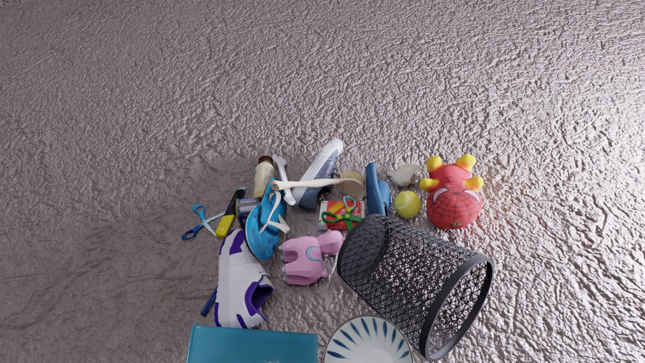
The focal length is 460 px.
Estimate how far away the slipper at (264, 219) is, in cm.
108.5
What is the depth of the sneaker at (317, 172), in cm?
122.2
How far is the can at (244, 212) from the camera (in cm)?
113.2
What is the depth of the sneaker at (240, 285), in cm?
99.9
